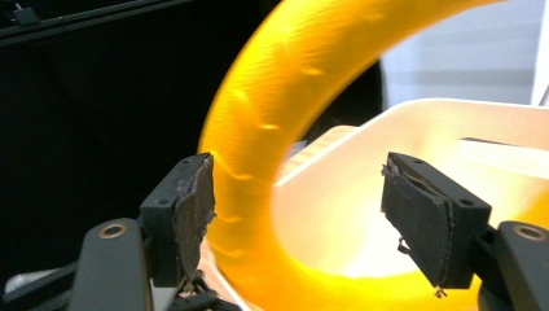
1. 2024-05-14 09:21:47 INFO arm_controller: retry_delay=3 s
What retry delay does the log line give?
3 s
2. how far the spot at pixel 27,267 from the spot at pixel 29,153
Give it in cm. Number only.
39
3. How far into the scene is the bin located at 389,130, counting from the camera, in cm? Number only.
28
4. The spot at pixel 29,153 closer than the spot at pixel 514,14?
Yes.
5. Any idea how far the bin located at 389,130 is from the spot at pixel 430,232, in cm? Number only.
22
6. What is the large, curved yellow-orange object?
It looks like part of a smooth plastic ring.
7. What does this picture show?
A close-up from a gripper camera shows a curved, bright object between dark gripper fingers, with a pale container behind it.
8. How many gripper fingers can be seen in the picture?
Two
